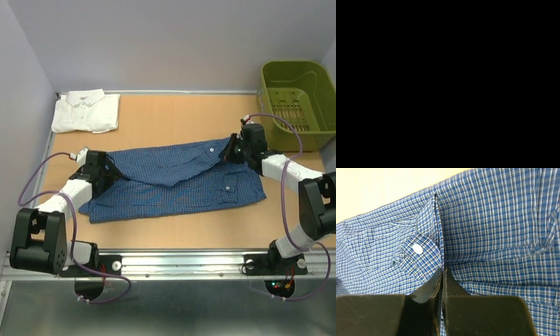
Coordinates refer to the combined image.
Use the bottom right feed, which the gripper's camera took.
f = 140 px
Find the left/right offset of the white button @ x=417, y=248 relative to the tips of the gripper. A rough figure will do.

left 4 cm

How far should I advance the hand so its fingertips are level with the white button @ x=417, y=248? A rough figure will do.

5 cm

